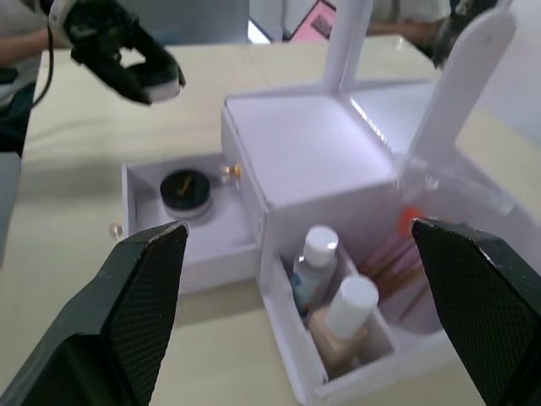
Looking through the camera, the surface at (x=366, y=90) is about 389 mm away.
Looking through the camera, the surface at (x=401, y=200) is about 281 mm away.
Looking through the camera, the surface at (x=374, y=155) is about 300 mm away.
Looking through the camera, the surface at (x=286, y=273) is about 288 mm away.
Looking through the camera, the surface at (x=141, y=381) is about 67 mm away.
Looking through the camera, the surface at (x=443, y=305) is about 87 mm away.
